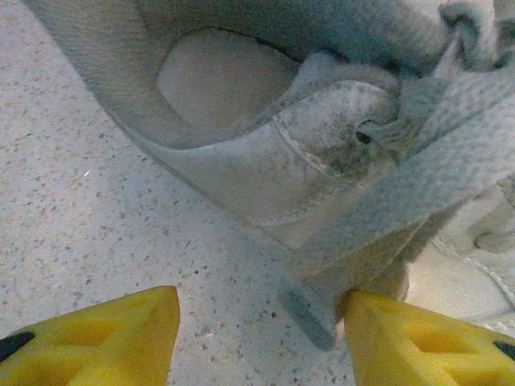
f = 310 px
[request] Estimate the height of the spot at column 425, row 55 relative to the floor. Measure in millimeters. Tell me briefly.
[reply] Its height is 108 millimeters.
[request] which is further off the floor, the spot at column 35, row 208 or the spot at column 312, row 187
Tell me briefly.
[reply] It's the spot at column 312, row 187.
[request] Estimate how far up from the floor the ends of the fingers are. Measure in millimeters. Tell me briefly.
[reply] I'd estimate 62 millimeters.
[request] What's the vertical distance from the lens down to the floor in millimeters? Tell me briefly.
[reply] The camera is at 158 millimeters.
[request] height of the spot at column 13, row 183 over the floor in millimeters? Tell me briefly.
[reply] It's 0 millimeters up.
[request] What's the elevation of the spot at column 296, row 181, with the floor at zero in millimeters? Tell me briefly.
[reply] Its height is 92 millimeters.
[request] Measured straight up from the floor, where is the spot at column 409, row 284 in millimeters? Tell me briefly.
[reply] Its height is 65 millimeters.
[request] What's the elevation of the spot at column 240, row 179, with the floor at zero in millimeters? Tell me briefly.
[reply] Its height is 88 millimeters.
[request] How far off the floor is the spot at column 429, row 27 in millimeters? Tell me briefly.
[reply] Its height is 111 millimeters.
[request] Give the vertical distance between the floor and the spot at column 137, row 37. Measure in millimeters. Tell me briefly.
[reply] It's 93 millimeters up.
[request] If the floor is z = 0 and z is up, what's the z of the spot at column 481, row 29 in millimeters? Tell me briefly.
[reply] It's 112 millimeters up.
